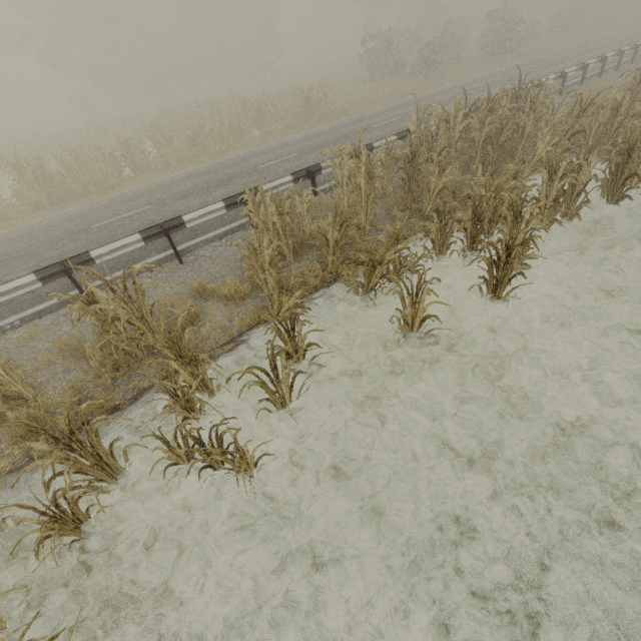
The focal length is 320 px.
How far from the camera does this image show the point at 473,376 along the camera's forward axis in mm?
4930

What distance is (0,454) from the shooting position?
4281mm

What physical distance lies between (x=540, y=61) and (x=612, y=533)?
29.7 m

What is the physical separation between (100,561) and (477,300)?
6912 mm

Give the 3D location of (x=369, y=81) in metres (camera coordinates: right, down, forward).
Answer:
(4.13, -20.29, 27.22)

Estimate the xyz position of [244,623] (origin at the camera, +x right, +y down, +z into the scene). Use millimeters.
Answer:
(-746, 2989, 3162)

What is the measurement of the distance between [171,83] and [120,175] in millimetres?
29874

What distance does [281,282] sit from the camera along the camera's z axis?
463 centimetres

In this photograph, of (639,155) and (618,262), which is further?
(639,155)

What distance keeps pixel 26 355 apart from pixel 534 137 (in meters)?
13.5

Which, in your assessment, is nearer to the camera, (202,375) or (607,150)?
(202,375)

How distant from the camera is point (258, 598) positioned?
3.29 meters

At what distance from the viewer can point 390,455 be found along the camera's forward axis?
13.8ft

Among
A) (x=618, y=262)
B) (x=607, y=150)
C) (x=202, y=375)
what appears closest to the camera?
(x=202, y=375)

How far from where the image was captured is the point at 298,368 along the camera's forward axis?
5004 mm

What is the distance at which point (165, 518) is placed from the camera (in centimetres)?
402

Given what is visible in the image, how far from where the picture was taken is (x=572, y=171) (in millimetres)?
6289

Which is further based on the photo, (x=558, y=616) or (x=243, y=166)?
(x=243, y=166)

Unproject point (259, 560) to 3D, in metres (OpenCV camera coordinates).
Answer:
(-0.67, 2.65, 3.54)

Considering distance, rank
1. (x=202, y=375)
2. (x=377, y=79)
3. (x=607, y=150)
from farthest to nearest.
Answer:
1. (x=377, y=79)
2. (x=607, y=150)
3. (x=202, y=375)

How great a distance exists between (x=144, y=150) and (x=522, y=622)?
1985 cm
